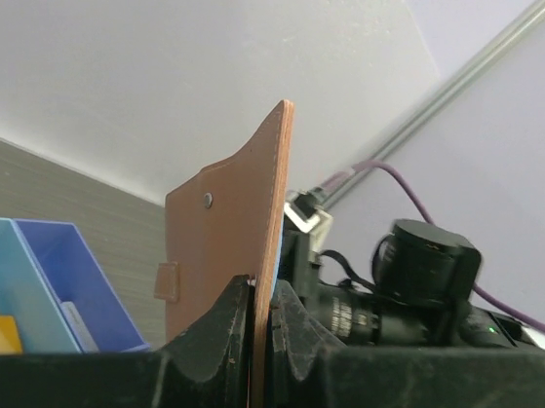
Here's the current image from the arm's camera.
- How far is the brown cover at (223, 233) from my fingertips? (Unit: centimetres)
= 2.6
